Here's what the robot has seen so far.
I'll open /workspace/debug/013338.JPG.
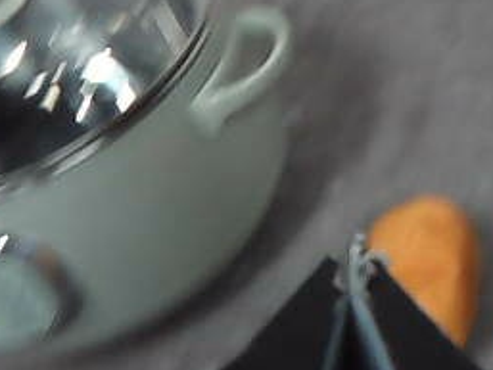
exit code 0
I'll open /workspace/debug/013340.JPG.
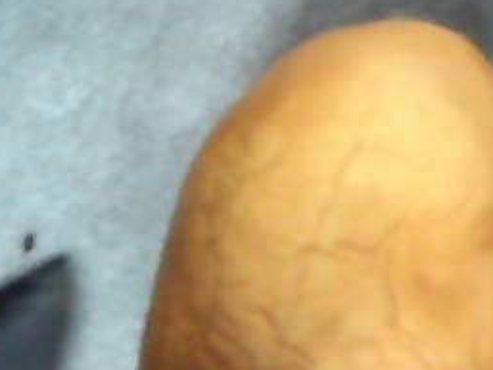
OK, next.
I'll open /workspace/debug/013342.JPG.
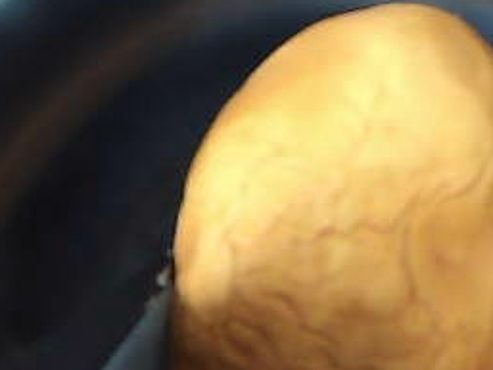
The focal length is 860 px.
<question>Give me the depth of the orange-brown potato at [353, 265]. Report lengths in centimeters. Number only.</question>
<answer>9.7</answer>
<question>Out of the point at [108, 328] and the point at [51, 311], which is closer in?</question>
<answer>point at [108, 328]</answer>
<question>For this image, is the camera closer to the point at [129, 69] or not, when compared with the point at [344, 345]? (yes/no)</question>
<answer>no</answer>
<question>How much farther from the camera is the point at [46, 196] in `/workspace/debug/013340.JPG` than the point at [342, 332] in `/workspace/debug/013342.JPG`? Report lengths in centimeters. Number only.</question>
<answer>8.2</answer>
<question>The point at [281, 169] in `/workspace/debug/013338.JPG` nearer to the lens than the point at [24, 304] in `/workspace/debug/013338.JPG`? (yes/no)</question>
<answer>no</answer>
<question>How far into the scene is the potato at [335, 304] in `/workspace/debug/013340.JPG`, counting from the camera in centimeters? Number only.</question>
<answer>11.2</answer>
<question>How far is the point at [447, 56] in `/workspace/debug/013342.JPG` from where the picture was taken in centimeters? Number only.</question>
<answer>10.7</answer>
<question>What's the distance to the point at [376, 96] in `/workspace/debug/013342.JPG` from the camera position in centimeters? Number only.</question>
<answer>10.2</answer>
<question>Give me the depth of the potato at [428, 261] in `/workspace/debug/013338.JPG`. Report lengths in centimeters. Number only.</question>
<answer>38.8</answer>
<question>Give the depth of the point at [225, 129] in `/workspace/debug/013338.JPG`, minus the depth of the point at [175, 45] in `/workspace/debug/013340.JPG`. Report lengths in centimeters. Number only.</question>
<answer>26.3</answer>
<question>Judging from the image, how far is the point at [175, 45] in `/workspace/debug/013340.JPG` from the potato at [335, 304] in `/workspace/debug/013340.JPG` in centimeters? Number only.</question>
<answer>7.6</answer>
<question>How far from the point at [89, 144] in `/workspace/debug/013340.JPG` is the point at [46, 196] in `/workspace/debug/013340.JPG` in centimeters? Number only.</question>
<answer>1.4</answer>
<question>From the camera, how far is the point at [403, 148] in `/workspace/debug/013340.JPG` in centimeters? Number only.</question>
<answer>11.2</answer>
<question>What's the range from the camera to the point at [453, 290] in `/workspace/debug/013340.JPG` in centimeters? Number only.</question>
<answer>11.1</answer>
